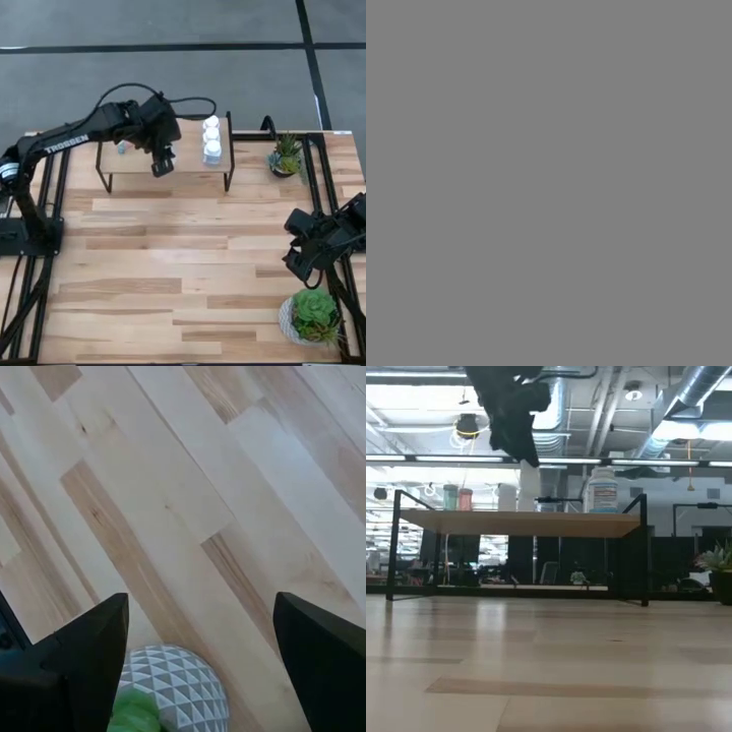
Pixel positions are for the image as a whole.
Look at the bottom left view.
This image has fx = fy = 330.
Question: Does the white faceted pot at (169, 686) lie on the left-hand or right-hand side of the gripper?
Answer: Left.

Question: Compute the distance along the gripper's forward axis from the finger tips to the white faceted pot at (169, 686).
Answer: 10.0 cm.

